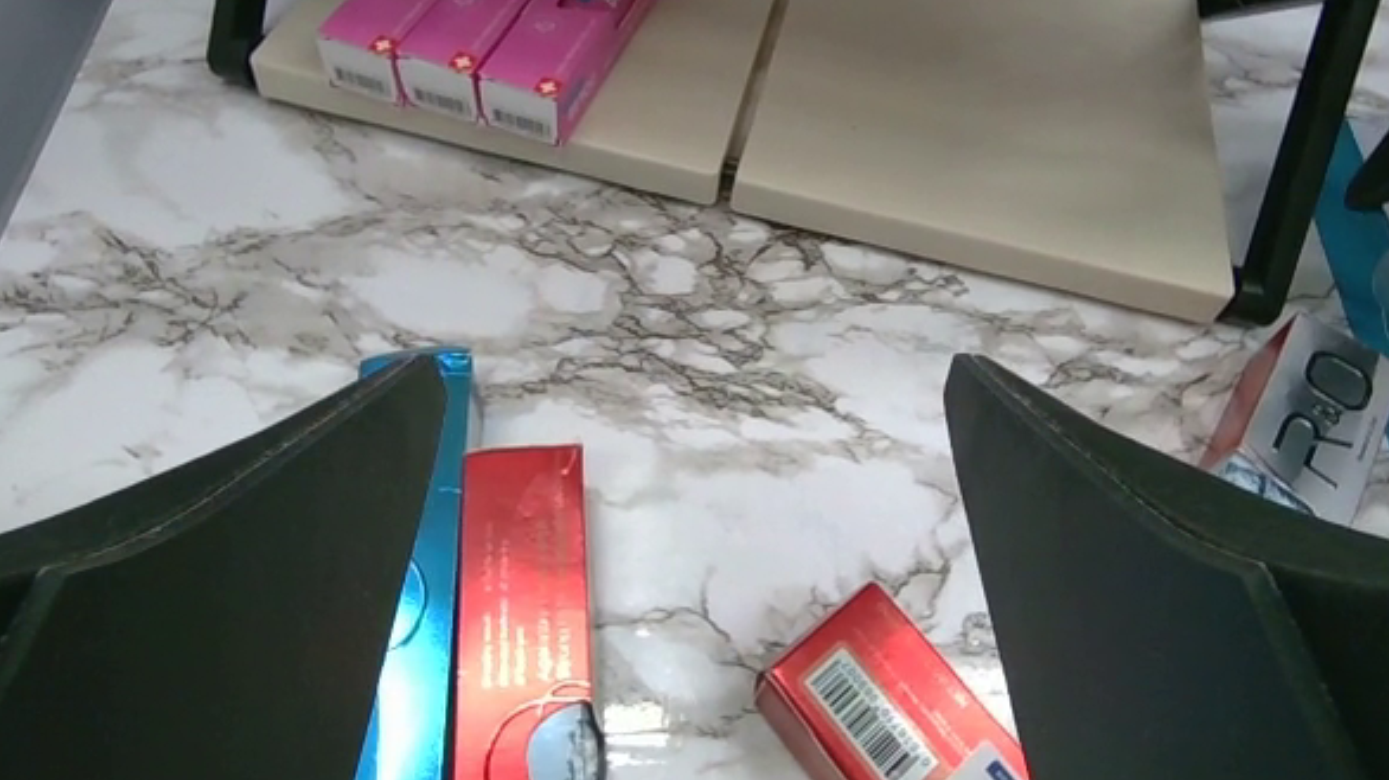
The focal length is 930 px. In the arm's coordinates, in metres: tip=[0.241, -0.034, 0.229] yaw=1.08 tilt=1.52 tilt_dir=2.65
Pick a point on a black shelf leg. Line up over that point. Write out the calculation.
Black shelf leg: at (1264, 283)
Where the gripper would land: (653, 686)
Gap right in the picture: about 0.266 m
Gap up in the picture: about 0.166 m
Picture right, in the arm's axes = (cos(yaw), sin(yaw)) = (cos(1.08), sin(1.08)) = (0.471, 0.882)
Picture up, in the arm's axes = (-sin(yaw), cos(yaw)) = (-0.882, 0.471)
Move = gap right * picture right + gap up * picture up = 0.266 * (0.471, 0.882) + 0.166 * (-0.882, 0.471) = (-0.021, 0.313) m
New position = tip + move = (0.241, -0.034) + (-0.021, 0.313) = (0.220, 0.279) m
Length of the move = sqrt((-0.021)^2 + 0.313^2) = 0.314 m
Lined up to begin with (within 0.02 m)? 0.314 >= 0.02, so no
